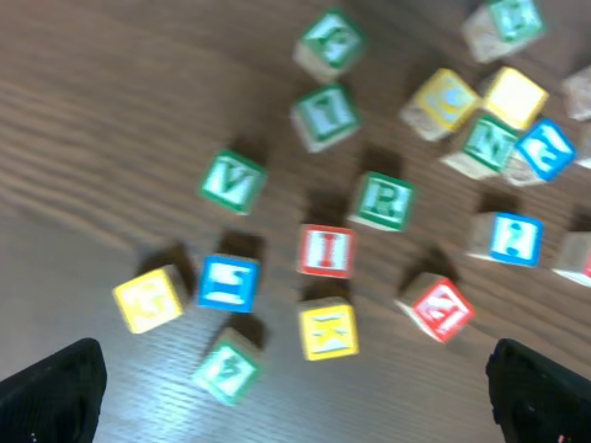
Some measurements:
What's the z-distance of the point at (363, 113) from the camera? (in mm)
About 274mm
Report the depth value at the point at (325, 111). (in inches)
About 9.5in
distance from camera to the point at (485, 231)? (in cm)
About 25.8cm
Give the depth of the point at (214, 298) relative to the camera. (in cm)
About 23.5cm
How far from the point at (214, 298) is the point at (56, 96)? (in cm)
About 17.0cm
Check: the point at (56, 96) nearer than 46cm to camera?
Yes
